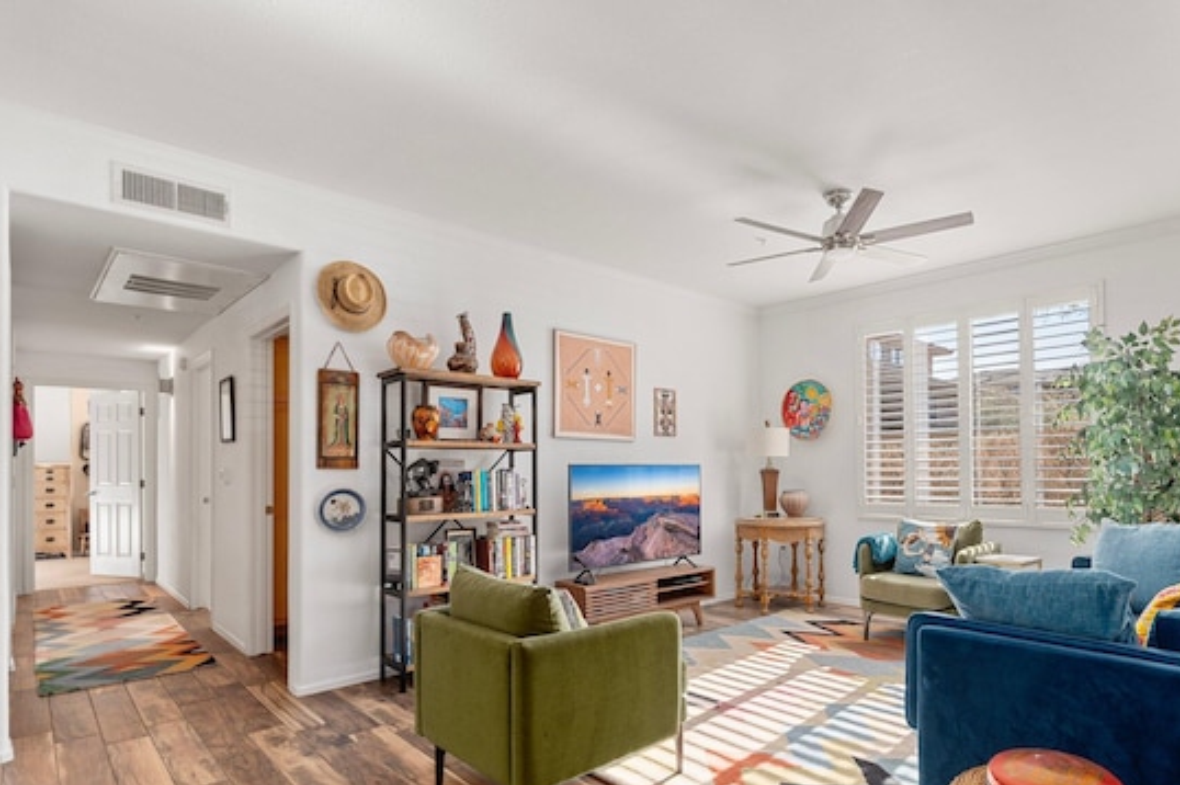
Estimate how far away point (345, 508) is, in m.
3.752
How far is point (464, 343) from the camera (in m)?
3.926
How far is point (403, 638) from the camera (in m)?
3.756
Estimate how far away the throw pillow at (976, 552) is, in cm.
445.7
